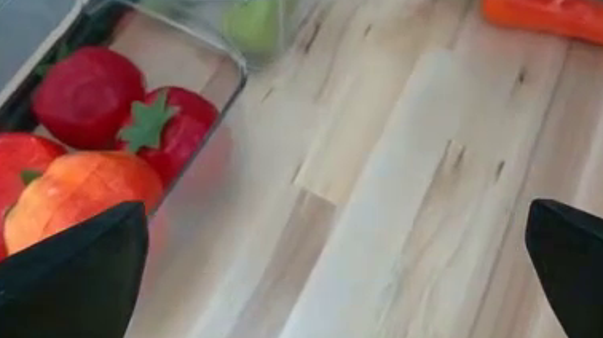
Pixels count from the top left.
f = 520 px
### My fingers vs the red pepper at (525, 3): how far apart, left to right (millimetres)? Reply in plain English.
Centering the tool tip on the red pepper at (525, 3) calls for a sideways translation of 156 millimetres to the right.

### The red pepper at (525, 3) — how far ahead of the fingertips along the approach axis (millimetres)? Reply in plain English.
Measured along the approach axis, the fingertips are short of the red pepper at (525, 3) by 281 millimetres.

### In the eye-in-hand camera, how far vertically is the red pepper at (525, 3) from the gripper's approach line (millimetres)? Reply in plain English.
In the gripper frame, the vertical correction needed to align with the red pepper at (525, 3) is 20 millimetres up.

